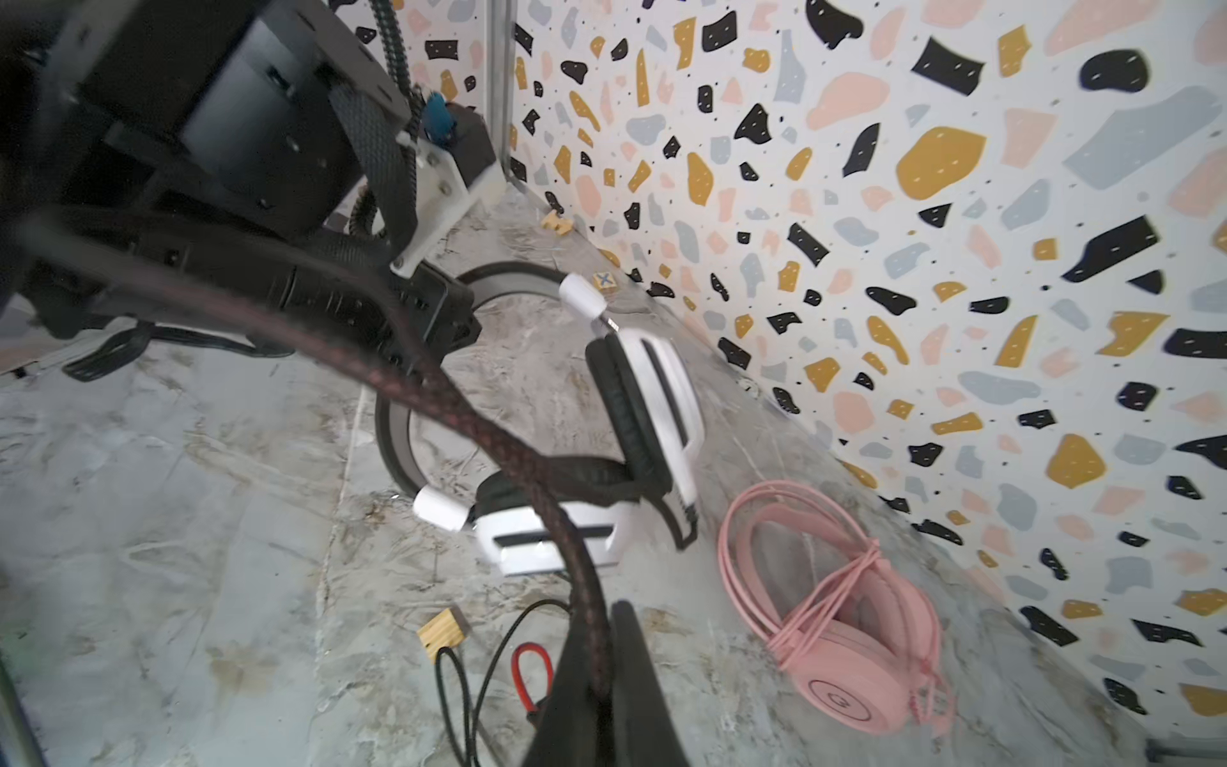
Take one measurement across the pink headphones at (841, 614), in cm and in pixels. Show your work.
Real size ≈ 15.2 cm
Opposite edges: (781, 668), (892, 570)
Apparent size = √((892 − 781)² + (668 − 570)²) = 148 px
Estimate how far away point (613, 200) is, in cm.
67.6
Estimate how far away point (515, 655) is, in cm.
39.6
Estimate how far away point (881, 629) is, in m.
0.41
